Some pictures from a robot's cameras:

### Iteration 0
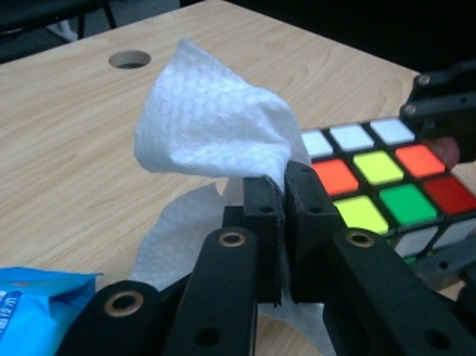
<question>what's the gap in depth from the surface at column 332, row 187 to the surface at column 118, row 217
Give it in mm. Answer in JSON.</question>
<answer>{"value_mm": 88}</answer>
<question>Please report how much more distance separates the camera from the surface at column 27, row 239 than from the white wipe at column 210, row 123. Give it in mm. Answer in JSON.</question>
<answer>{"value_mm": 112}</answer>
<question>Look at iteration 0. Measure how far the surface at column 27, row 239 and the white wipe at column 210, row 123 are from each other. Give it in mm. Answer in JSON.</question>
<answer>{"value_mm": 182}</answer>

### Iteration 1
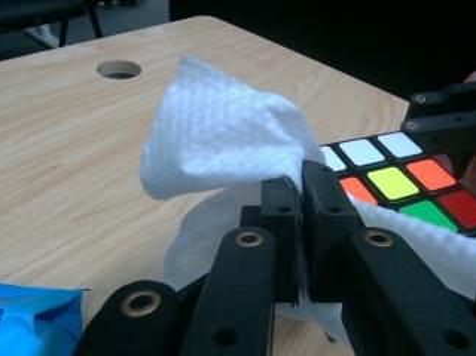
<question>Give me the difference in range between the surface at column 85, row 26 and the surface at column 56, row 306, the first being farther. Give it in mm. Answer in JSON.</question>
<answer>{"value_mm": 1565}</answer>

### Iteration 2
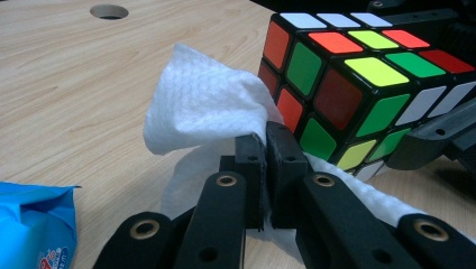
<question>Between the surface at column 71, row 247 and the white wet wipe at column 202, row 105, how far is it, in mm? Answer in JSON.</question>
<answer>{"value_mm": 114}</answer>
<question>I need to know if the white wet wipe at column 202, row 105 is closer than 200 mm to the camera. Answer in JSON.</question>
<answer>{"value": true}</answer>

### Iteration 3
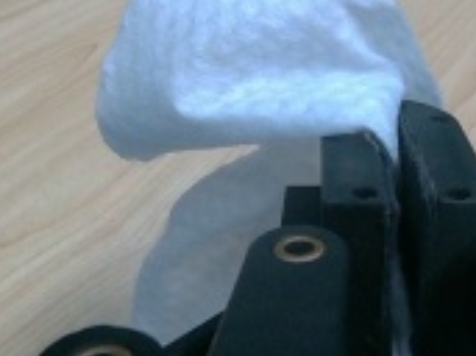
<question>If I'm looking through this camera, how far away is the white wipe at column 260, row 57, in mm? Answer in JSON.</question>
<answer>{"value_mm": 108}</answer>
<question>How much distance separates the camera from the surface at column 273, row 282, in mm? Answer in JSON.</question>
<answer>{"value_mm": 67}</answer>
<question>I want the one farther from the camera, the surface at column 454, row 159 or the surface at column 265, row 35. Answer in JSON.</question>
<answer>{"value": "surface at column 265, row 35"}</answer>

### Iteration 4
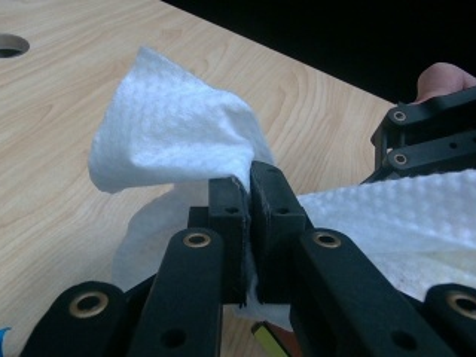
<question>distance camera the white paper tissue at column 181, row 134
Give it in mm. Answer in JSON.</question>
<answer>{"value_mm": 108}</answer>
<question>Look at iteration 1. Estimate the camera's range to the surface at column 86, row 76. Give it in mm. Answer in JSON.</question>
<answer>{"value_mm": 375}</answer>
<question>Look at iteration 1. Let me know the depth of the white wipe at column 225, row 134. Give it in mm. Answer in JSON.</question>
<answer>{"value_mm": 106}</answer>
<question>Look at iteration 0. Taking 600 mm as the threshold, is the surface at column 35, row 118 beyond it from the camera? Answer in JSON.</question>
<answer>{"value": false}</answer>
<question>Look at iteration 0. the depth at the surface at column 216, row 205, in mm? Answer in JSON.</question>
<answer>{"value_mm": 112}</answer>
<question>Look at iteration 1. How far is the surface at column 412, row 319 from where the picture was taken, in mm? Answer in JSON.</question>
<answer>{"value_mm": 47}</answer>
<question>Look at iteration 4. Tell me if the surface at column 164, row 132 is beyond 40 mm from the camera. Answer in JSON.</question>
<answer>{"value": true}</answer>
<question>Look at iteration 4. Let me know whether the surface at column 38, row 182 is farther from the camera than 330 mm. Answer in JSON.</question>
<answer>{"value": false}</answer>
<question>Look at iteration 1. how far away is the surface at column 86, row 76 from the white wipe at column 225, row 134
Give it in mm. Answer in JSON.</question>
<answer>{"value_mm": 331}</answer>
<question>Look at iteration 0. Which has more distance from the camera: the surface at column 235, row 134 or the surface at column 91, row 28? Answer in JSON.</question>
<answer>{"value": "surface at column 91, row 28"}</answer>
